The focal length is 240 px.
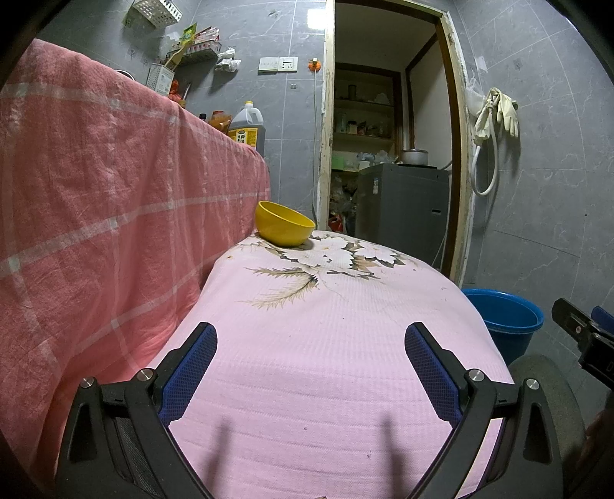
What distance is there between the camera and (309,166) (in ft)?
2.966

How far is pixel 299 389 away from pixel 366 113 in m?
2.429

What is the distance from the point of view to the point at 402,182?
1.260m

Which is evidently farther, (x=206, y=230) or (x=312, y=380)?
(x=206, y=230)

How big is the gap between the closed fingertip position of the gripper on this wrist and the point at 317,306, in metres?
0.139

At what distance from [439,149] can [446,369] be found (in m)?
1.791

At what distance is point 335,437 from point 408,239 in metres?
1.394

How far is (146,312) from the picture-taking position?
0.215 m

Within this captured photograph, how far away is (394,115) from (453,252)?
5.321 ft

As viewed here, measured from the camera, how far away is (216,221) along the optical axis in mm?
391

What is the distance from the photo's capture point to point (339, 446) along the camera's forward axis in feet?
0.346

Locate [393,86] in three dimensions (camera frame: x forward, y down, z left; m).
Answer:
(1.799, -1.749, -0.870)

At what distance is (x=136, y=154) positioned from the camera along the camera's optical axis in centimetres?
16.4

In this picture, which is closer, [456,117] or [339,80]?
[456,117]

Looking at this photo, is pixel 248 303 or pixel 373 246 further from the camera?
pixel 373 246

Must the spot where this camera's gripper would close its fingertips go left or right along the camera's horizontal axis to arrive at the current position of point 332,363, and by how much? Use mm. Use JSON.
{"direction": "right", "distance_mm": 20}

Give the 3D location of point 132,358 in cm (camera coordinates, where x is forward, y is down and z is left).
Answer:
(18.8, 10.9, 19.1)

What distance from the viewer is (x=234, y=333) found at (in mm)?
206

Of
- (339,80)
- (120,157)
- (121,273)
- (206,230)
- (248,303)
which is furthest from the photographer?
(339,80)

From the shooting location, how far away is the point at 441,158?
1366 millimetres

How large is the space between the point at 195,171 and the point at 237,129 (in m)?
0.551

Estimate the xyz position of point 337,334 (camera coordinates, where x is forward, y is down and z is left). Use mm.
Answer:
(214, 72, -28)

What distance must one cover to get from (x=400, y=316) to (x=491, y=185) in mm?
990

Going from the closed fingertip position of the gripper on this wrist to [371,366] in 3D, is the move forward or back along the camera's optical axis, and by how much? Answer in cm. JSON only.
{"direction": "forward", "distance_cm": 3.9}

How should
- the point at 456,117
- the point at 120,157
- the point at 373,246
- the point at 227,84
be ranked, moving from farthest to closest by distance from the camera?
the point at 456,117, the point at 227,84, the point at 373,246, the point at 120,157

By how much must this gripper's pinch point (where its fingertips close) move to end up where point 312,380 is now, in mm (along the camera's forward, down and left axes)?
(25, 53, -4)

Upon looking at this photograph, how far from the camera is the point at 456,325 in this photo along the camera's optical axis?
0.777ft
